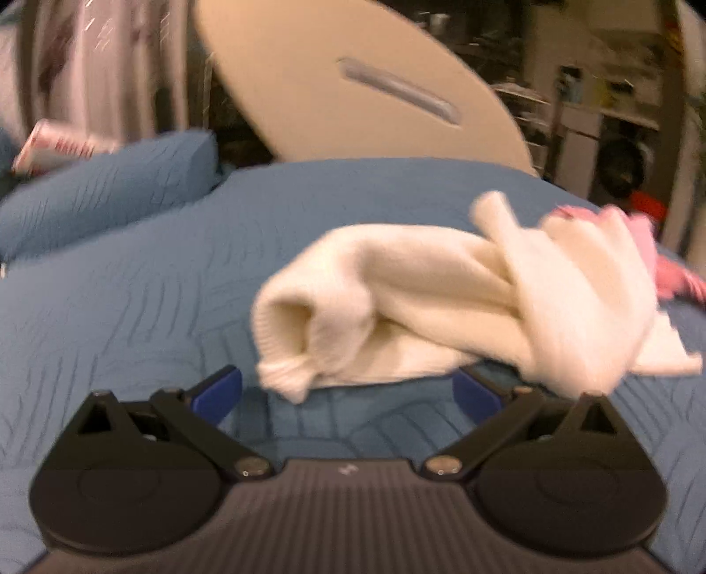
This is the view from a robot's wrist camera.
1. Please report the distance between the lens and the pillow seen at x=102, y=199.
about 0.469 m
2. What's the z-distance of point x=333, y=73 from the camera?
about 0.824 m
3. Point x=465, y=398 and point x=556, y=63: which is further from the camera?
point x=556, y=63
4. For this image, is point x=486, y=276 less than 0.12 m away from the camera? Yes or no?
no
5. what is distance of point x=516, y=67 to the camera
about 2.368 m
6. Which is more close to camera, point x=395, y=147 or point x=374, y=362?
point x=374, y=362
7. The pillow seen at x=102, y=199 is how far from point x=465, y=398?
about 0.659 m
